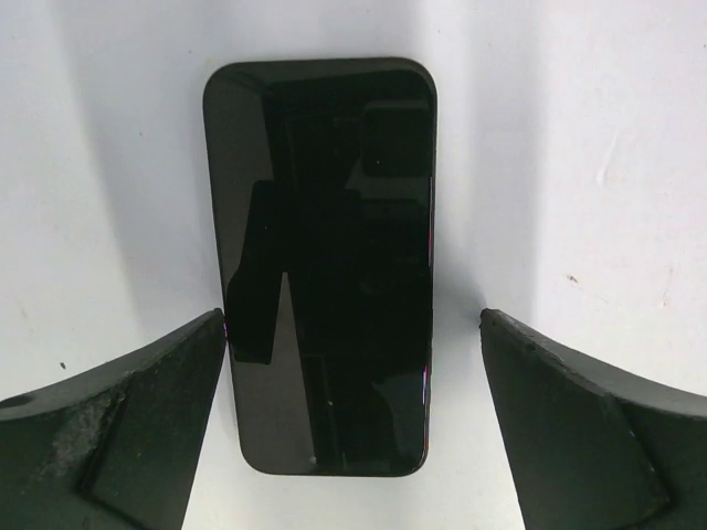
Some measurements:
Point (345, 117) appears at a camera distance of 0.128 meters.
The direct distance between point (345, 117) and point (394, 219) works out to 0.034 meters.
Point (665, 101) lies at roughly 0.123 meters from the camera.
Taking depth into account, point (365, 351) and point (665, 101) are 0.119 meters apart.
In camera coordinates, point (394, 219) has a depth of 0.135 meters.
